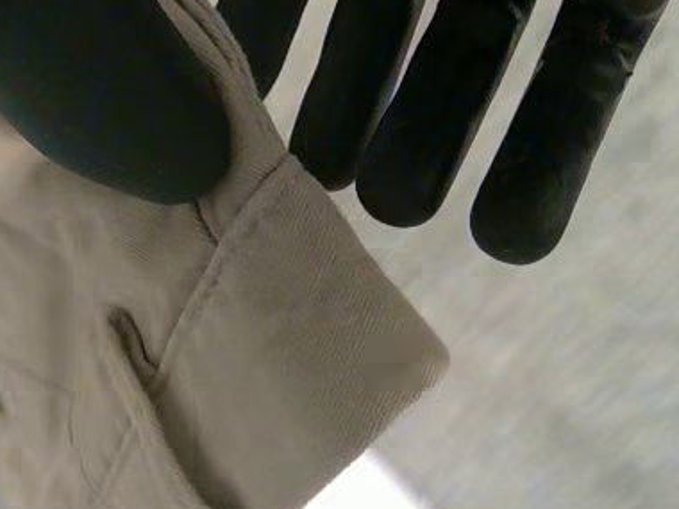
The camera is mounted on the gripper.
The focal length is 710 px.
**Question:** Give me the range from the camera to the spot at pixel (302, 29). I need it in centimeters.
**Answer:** It's roughly 73.6 cm from the lens.

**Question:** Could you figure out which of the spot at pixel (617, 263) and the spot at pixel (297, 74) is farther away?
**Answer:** The spot at pixel (297, 74) is the more distant one.

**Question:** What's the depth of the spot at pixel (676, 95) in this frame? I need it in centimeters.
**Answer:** Depth: 60.5 cm.

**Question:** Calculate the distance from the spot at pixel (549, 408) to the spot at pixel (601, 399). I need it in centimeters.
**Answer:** About 4.6 cm, straight-line.

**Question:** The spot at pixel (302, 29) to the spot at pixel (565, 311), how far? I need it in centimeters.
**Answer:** My estimate is 38.7 cm.

